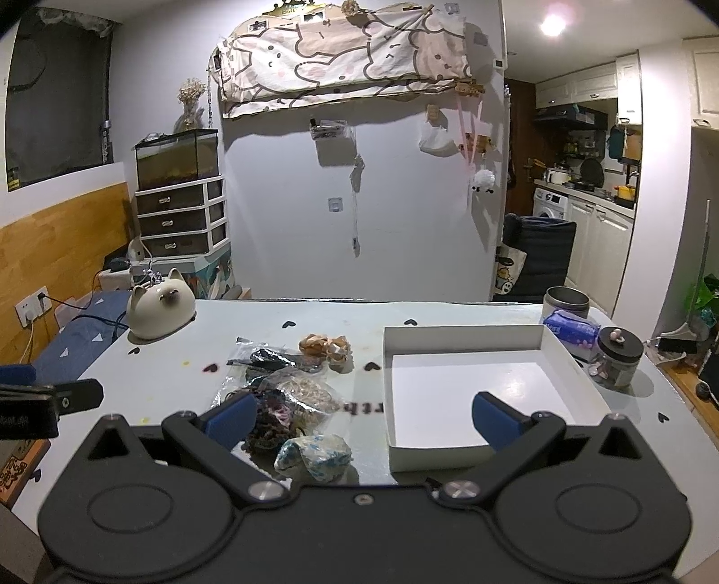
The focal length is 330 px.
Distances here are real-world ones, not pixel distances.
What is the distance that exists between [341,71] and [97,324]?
1233 mm

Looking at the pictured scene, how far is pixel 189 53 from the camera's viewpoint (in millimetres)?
958

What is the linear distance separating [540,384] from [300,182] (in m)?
1.131

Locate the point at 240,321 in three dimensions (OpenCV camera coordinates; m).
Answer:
(-0.285, 0.021, 0.718)

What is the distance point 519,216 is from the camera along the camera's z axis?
133.4 cm

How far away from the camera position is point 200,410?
1.526 feet

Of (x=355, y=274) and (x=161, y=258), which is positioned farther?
(x=355, y=274)

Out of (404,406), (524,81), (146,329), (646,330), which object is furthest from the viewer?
(524,81)

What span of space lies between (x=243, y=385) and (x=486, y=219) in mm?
1142

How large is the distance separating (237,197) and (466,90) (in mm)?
1011

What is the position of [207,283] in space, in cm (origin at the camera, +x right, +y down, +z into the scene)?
(-61.4, -11.1, 118.4)

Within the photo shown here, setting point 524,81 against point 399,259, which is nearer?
point 399,259

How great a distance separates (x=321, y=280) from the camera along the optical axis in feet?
4.709

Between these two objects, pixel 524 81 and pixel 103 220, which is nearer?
pixel 103 220

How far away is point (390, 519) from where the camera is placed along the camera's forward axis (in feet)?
0.160

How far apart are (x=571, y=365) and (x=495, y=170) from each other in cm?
96.3

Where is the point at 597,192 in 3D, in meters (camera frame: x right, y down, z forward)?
(1.992, -1.036, 2.246)

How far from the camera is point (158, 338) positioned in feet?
2.126

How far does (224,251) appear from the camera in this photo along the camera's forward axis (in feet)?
4.289

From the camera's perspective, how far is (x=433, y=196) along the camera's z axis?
4.093ft

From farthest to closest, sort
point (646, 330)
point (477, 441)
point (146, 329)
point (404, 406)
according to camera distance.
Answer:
1. point (646, 330)
2. point (146, 329)
3. point (404, 406)
4. point (477, 441)

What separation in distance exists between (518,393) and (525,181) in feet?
10.769

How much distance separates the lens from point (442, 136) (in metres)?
1.124
